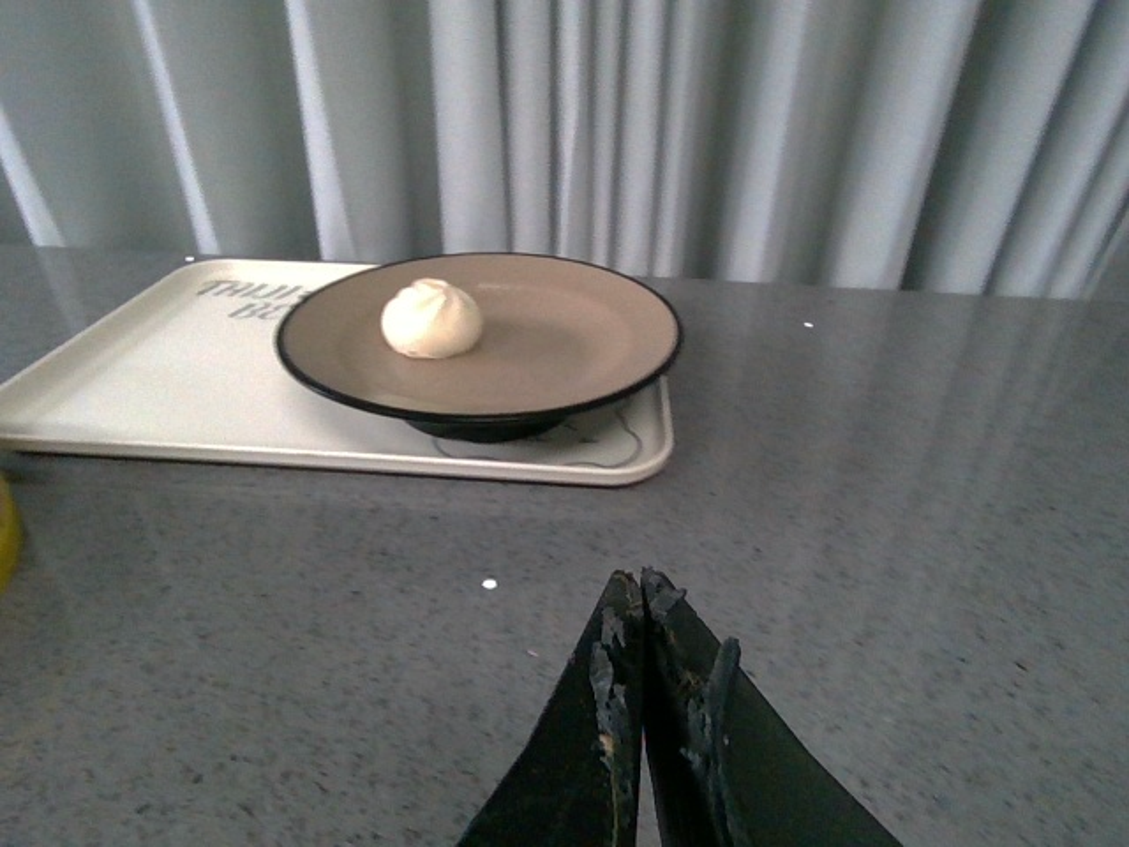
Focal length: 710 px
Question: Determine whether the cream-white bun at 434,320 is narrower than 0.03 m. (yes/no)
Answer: no

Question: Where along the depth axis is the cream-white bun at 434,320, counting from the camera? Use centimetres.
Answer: roughly 40.2 cm

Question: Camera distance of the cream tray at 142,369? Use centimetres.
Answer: roughly 45.4 cm

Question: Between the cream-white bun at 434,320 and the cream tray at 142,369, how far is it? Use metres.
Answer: roughly 0.209 m

